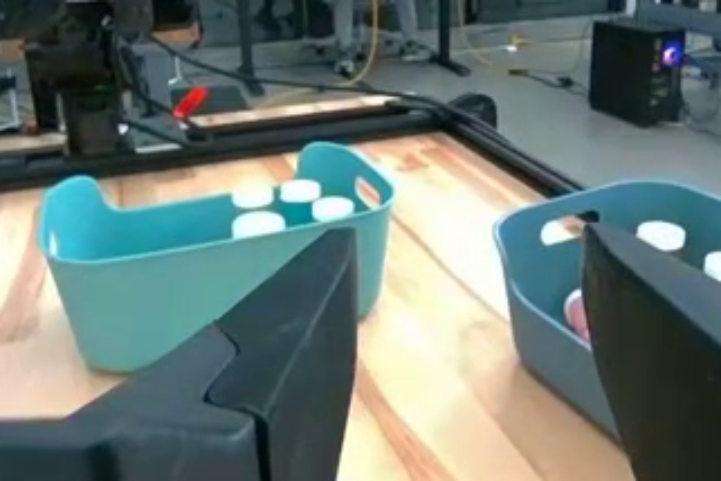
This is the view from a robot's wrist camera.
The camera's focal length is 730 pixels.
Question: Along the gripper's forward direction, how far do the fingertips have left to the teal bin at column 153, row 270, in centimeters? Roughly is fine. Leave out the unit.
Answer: 23

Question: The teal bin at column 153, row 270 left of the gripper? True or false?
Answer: true

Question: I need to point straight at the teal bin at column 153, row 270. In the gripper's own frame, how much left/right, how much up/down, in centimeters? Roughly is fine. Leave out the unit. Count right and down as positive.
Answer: [-14, 14]

